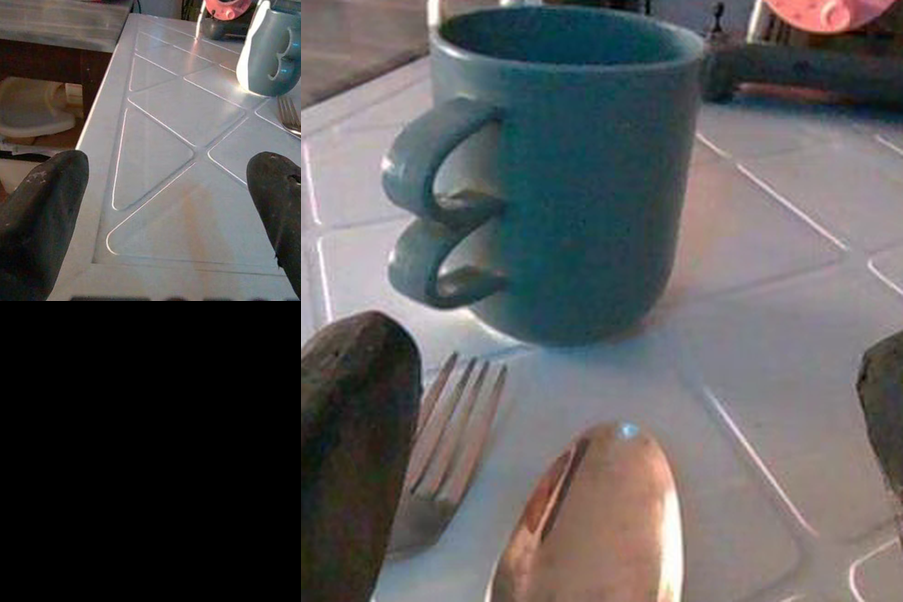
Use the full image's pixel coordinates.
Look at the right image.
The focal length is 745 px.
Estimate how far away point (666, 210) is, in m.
0.222
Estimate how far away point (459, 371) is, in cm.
21.8
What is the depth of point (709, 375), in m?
0.230
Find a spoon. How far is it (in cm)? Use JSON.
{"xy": [589, 578], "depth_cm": 15.9}
